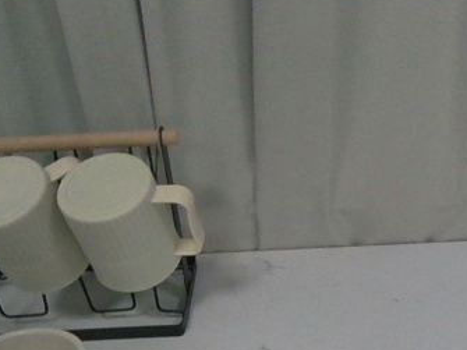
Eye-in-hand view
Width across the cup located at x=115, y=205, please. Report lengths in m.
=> Around 0.096 m, I'd say.
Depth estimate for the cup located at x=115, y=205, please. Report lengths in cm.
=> 42.6 cm.
